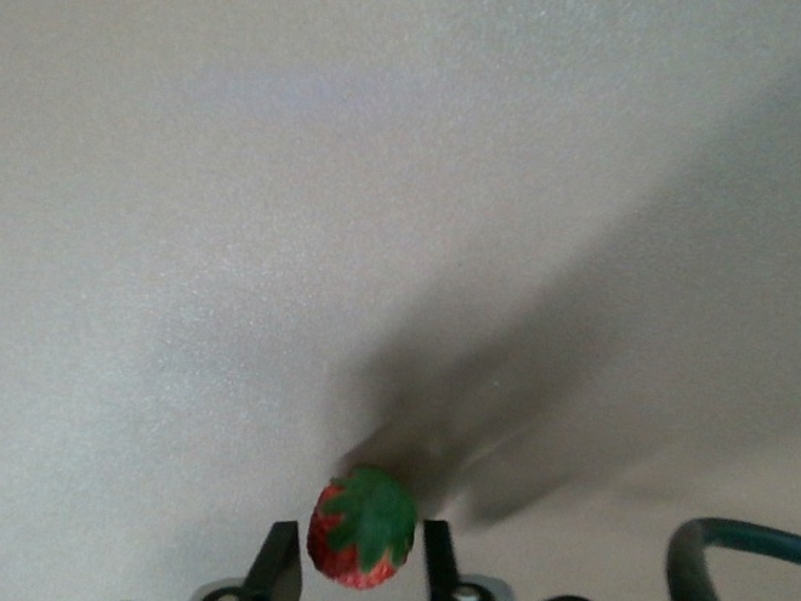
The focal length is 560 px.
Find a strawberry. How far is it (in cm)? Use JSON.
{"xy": [362, 518], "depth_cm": 14.9}
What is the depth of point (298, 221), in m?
0.151
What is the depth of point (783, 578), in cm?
16.9
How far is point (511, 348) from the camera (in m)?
0.156
